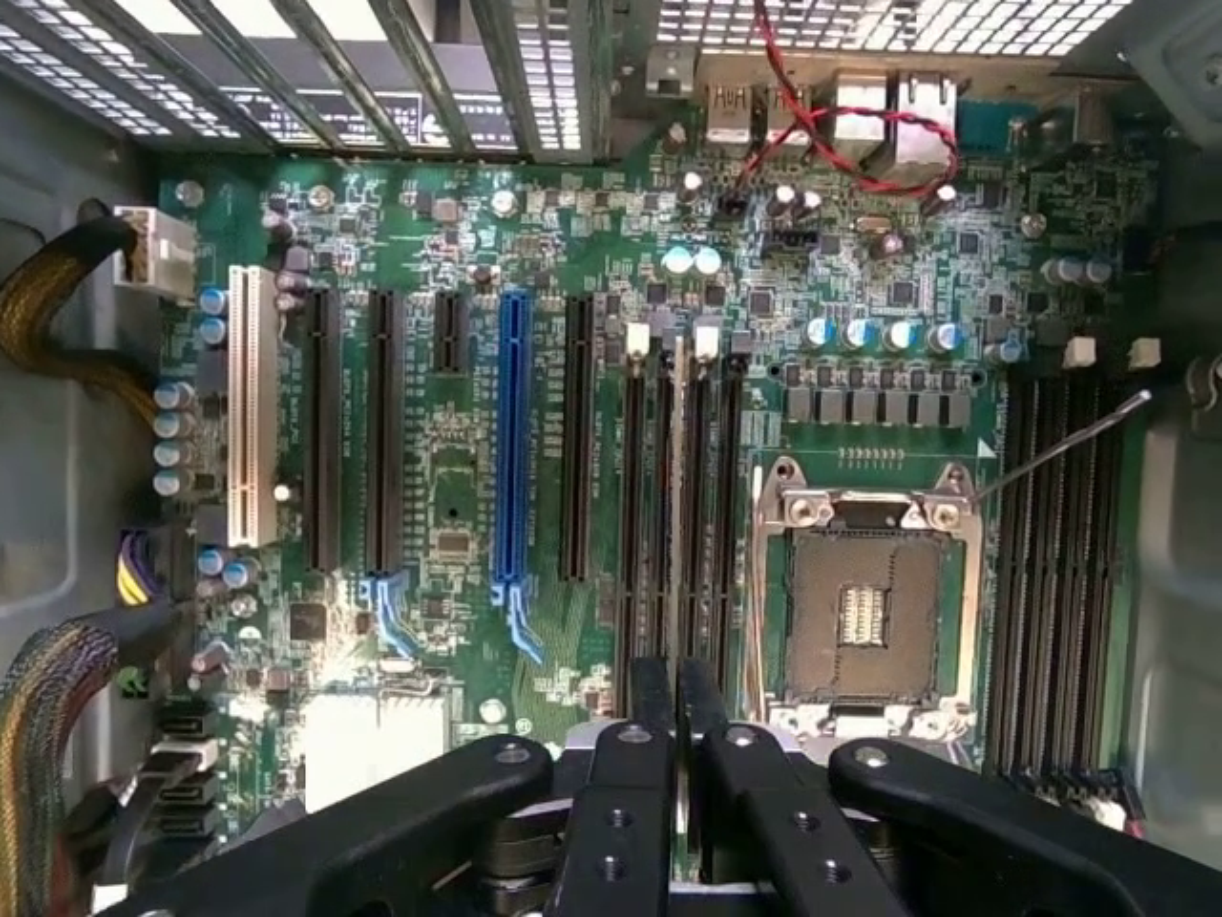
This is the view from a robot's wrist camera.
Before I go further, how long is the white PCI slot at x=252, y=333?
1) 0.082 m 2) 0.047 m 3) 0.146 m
1) 0.082 m
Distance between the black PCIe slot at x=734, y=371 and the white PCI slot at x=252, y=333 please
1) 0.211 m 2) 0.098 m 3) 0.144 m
3) 0.144 m
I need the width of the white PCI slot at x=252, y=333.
0.014 m
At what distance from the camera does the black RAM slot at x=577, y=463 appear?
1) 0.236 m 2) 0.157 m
1) 0.236 m
